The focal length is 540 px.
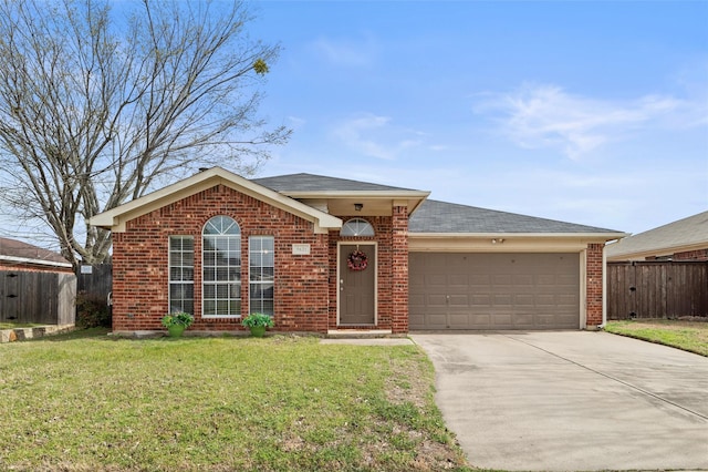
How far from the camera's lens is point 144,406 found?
611 cm

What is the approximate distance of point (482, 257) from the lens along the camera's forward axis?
1458 centimetres

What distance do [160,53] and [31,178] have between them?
5577mm

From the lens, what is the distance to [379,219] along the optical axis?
14352 mm

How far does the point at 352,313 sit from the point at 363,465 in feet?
31.5

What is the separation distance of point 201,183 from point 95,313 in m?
5.16

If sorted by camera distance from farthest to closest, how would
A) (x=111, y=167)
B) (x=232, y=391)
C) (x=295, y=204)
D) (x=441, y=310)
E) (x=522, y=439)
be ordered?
1. (x=111, y=167)
2. (x=441, y=310)
3. (x=295, y=204)
4. (x=232, y=391)
5. (x=522, y=439)

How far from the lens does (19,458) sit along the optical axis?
489 centimetres

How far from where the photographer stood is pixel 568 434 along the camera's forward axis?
5.66 metres

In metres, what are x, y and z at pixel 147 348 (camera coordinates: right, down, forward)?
(-3.72, 2.03, 9.80)

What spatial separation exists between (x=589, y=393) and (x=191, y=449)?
17.0 feet

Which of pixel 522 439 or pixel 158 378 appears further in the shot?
pixel 158 378

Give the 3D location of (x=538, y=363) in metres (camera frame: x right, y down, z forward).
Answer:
(3.16, 2.19, 9.32)

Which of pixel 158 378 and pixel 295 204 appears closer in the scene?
pixel 158 378

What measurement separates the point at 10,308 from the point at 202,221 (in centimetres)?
754

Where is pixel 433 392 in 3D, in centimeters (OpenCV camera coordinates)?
(105, 208, 723)

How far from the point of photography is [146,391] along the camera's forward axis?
21.9 feet

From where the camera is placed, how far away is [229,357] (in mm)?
8883

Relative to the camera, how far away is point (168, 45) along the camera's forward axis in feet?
58.4

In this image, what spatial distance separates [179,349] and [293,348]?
79.1 inches

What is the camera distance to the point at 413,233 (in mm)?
14141

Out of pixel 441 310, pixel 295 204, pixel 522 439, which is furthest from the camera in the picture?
pixel 441 310

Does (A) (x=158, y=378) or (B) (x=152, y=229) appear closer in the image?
(A) (x=158, y=378)
